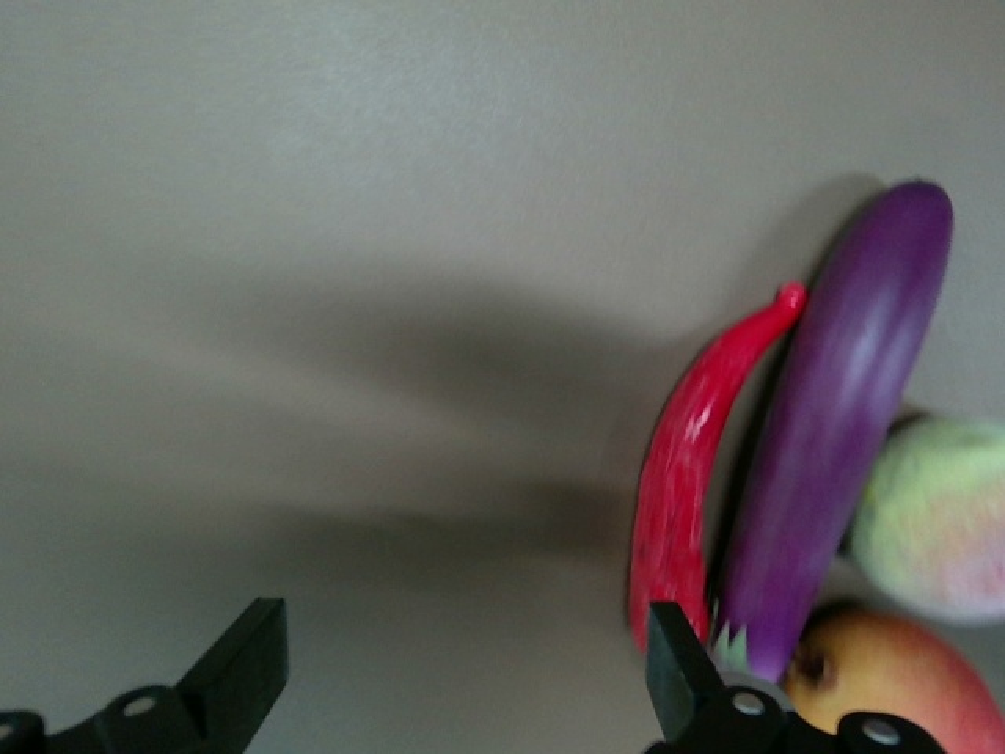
If the image were flipped so that left becomes right, which side of the chili pepper at 668,561 would the eggplant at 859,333 be on, left or right?
left
To move the view from the chili pepper at 668,561 over to the eggplant, should the camera pan left or right?
right
